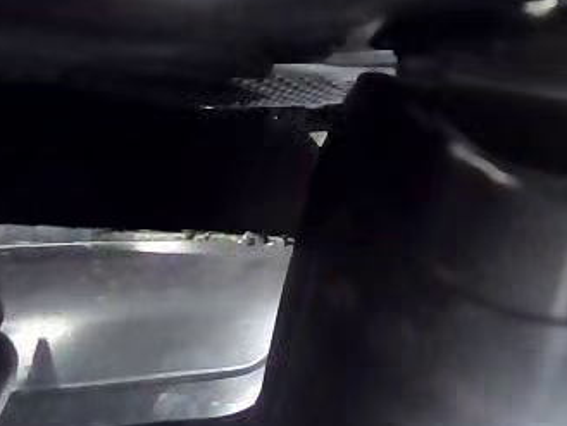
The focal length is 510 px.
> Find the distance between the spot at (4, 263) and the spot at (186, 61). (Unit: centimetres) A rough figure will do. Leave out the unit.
6
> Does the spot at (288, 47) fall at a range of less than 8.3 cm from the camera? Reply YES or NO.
YES
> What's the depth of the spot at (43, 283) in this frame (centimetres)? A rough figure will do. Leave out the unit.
10
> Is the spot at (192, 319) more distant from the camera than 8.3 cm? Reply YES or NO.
YES
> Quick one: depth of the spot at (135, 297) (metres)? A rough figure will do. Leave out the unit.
0.11
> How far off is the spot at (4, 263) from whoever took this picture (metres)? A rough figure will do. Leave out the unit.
0.09
